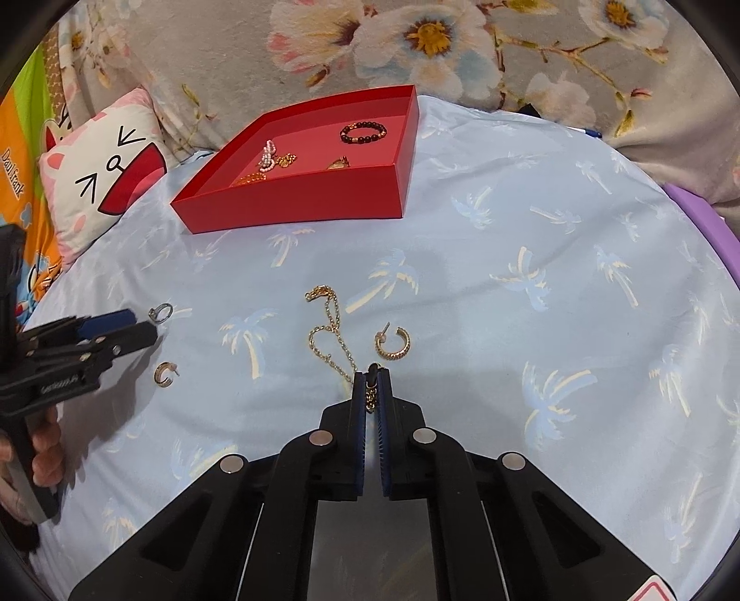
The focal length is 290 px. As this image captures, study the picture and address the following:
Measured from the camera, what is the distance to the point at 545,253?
0.174 m

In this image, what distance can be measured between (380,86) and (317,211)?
0.324 m

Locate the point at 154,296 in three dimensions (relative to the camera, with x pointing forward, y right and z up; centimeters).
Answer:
(20.9, -20.2, 1.3)

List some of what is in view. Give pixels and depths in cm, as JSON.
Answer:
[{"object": "blue cloth", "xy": [509, 324], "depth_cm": 14.3}]

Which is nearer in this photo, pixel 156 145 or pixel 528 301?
pixel 528 301

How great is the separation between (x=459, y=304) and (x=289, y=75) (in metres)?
0.489

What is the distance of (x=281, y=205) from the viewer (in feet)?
0.722

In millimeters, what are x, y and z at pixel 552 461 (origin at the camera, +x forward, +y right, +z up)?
(94, 79, -66)

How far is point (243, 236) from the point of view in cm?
24.0

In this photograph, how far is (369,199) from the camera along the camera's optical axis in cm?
20.5

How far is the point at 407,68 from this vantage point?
0.322 m

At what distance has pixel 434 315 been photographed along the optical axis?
0.508 feet

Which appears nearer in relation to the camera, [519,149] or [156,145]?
[519,149]

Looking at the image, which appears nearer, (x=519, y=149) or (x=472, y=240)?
(x=472, y=240)

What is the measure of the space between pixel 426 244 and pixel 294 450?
16.2 centimetres

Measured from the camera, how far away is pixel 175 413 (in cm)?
13.3

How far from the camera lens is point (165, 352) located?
0.539 ft

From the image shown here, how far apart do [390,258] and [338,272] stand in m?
0.036
